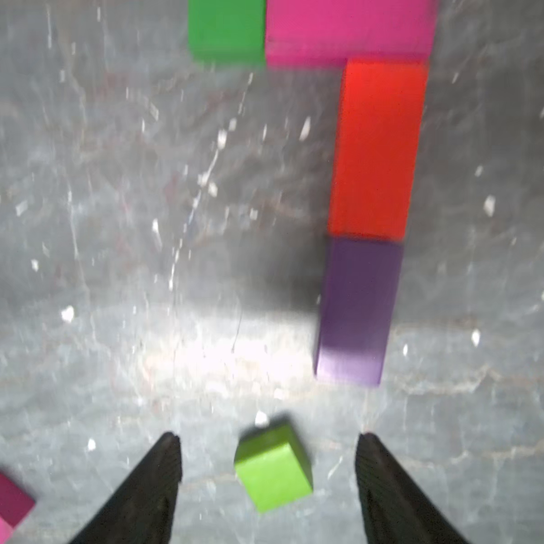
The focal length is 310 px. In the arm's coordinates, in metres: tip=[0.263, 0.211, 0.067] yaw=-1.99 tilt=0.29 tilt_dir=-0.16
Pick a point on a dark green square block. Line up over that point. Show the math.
Dark green square block: at (228, 28)
Where the gripper would land: (286, 357)
Offset right in the picture: about -0.022 m
Offset up in the picture: about 0.129 m
Picture right, in the arm's axes = (cos(yaw), sin(yaw)) = (cos(-1.99), sin(-1.99)) = (-0.407, -0.913)
Picture up, in the arm's axes = (-sin(yaw), cos(yaw)) = (0.913, -0.407)
Move = offset right * picture right + offset up * picture up = -0.022 * (-0.407, -0.913) + 0.129 * (0.913, -0.407) = (0.127, -0.032) m
Target = tip + move = (0.263, 0.211) + (0.127, -0.032) = (0.390, 0.179) m
Distance to move = sqrt(0.127^2 + (-0.032)^2) = 0.131 m
Lined up before the move (within 0.02 m)? 0.131 >= 0.02, so no
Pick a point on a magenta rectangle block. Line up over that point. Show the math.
Magenta rectangle block: at (348, 33)
Where the gripper would land: (286, 357)
Offset right in the picture: about 0.022 m
Offset up in the picture: about 0.127 m
Picture right, in the arm's axes = (cos(yaw), sin(yaw)) = (cos(-1.99), sin(-1.99)) = (-0.407, -0.913)
Picture up, in the arm's axes = (-sin(yaw), cos(yaw)) = (0.913, -0.407)
Move = offset right * picture right + offset up * picture up = 0.022 * (-0.407, -0.913) + 0.127 * (0.913, -0.407) = (0.107, -0.072) m
Target = tip + move = (0.263, 0.211) + (0.107, -0.072) = (0.370, 0.139) m
Distance to move = sqrt(0.107^2 + (-0.072)^2) = 0.129 m
Lined up before the move (within 0.02 m)? 0.129 >= 0.02, so no
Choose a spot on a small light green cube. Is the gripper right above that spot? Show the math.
Small light green cube: at (273, 466)
Where the gripper would land: (286, 357)
Offset right in the picture: about -0.006 m
Offset up in the picture: about -0.049 m
Picture right, in the arm's axes = (cos(yaw), sin(yaw)) = (cos(-1.99), sin(-1.99)) = (-0.407, -0.913)
Picture up, in the arm's axes = (-sin(yaw), cos(yaw)) = (0.913, -0.407)
Move = offset right * picture right + offset up * picture up = -0.006 * (-0.407, -0.913) + (-0.049) * (0.913, -0.407) = (-0.042, 0.025) m
Target = tip + move = (0.263, 0.211) + (-0.042, 0.025) = (0.221, 0.236) m
Distance to move = sqrt((-0.042)^2 + 0.025^2) = 0.049 m
Lined up (within 0.02 m)? 0.049 >= 0.02, so no
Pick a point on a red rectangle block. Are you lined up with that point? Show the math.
Red rectangle block: at (376, 150)
Where the gripper would land: (286, 357)
Offset right in the picture: about 0.034 m
Offset up in the picture: about 0.088 m
Picture right, in the arm's axes = (cos(yaw), sin(yaw)) = (cos(-1.99), sin(-1.99)) = (-0.407, -0.913)
Picture up, in the arm's axes = (-sin(yaw), cos(yaw)) = (0.913, -0.407)
Move = offset right * picture right + offset up * picture up = 0.034 * (-0.407, -0.913) + 0.088 * (0.913, -0.407) = (0.067, -0.067) m
Target = tip + move = (0.263, 0.211) + (0.067, -0.067) = (0.330, 0.144) m
Distance to move = sqrt(0.067^2 + (-0.067)^2) = 0.095 m
Lined up (within 0.02 m)? 0.095 >= 0.02, so no
